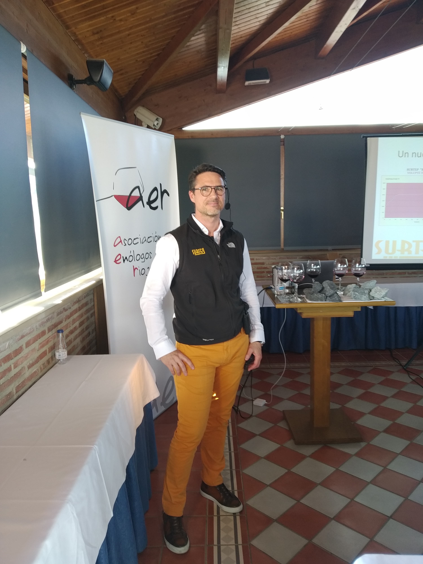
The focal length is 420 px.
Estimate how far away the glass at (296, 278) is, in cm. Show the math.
Edges: (297, 262), (296, 301)
True span ≈ 24.2 cm
Span in pixels = √((297 − 296)² + (301 − 262)²) = 39 px
Distance = focal length × true span ÷ span in pixels = 420 × 24.2 ÷ 39 = 260.6 cm
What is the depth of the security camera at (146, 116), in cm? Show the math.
Edges: (134, 111), (159, 127)
True span ≈ 34.3 cm
Span in pixels = √((159 − 134)² + (127 − 111)²) = 30 px
Distance = focal length × true span ÷ span in pixels = 420 × 34.3 ÷ 30 = 480.2 cm
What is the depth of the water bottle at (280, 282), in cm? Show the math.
Edges: (280, 266), (280, 295)
True span ≈ 19.3 cm
Span in pixels = 295 − 266 = 29 px
Distance = focal length × true span ÷ span in pixels = 420 × 19.3 ÷ 29 = 279.5 cm
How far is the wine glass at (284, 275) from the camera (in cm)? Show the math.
Edges: (285, 262), (285, 292)
True span ≈ 19.4 cm
Span in pixels = 292 − 262 = 30 px
Distance = focal length × true span ÷ span in pixels = 420 × 19.4 ÷ 30 = 271.6 cm
